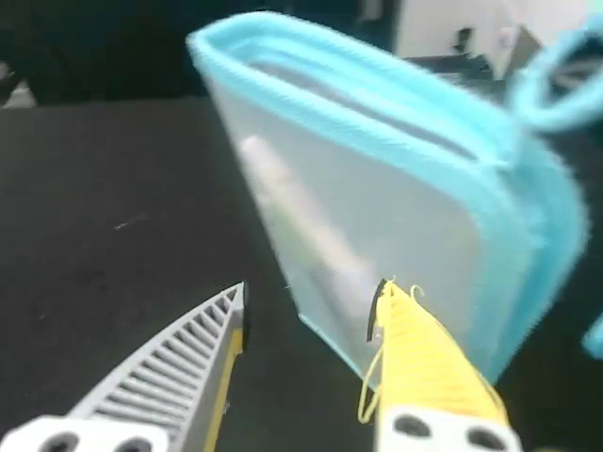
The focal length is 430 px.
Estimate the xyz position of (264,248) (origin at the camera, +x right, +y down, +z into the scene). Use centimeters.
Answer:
(-2.2, 2.3, 36.1)

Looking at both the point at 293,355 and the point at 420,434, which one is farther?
the point at 293,355

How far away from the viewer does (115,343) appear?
12.27 inches

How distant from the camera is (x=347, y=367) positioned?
287mm

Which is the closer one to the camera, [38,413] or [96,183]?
[38,413]

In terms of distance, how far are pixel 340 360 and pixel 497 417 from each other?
220mm

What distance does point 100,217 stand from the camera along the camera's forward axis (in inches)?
15.73

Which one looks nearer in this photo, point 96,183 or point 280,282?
point 280,282

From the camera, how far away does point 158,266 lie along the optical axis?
0.35m

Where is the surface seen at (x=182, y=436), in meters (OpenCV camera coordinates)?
(-0.019, 0.038, 0.077)

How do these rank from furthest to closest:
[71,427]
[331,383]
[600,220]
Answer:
1. [600,220]
2. [331,383]
3. [71,427]

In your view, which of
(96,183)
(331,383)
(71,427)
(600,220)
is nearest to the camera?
(71,427)

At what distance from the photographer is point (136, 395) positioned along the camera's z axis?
84 mm

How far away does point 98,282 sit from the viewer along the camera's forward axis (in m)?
0.35

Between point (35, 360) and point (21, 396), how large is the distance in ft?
0.09

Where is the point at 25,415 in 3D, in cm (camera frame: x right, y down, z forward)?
(-17.4, 12.9, 28.1)

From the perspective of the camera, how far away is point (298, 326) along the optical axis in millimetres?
310

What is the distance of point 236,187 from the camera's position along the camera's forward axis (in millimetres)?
414

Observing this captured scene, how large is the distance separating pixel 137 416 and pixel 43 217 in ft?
1.27

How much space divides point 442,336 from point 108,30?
760mm

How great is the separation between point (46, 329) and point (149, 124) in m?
0.26

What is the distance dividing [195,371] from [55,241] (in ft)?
1.14

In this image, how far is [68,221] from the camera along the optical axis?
0.40 m
